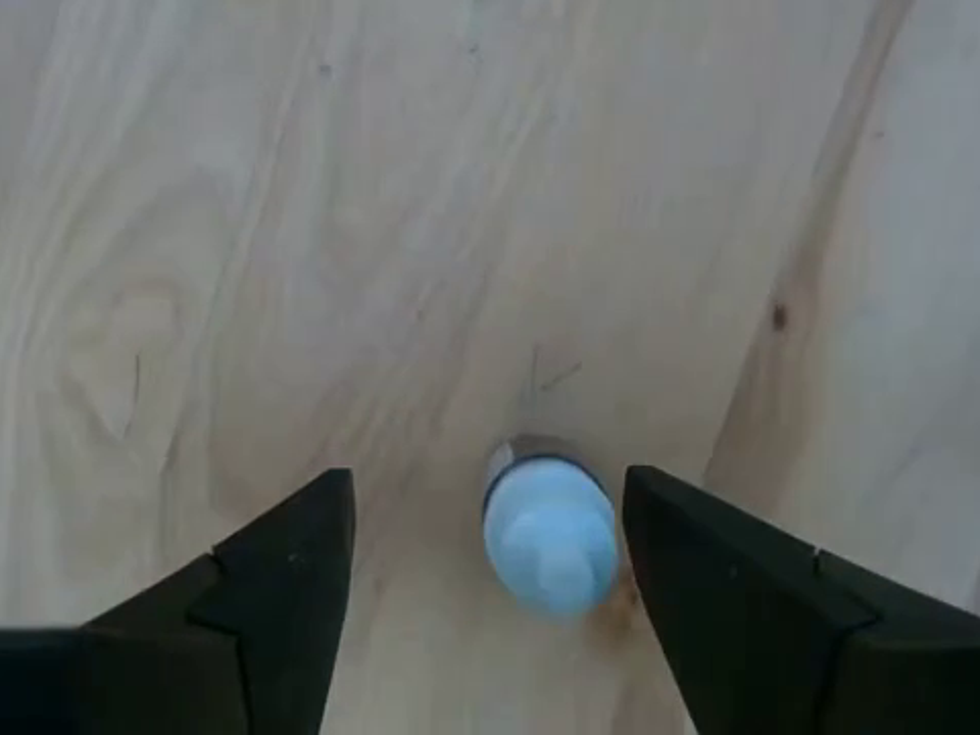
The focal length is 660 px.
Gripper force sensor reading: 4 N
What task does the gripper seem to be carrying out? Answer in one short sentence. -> It seems to be getting ready to pick up a small object with a light-blue top.
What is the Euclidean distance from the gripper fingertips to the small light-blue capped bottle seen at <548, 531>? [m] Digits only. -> 0.030
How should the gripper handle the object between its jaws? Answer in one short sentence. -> Centre the jaws around it and close them gently so it doesn't tip over or get squashed.
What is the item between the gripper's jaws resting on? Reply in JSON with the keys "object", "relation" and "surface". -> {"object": "small item with a light-blue top", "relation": "on", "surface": "wooden surface"}
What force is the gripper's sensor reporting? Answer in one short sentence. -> The gripper's force sensor is reporting 4 N.
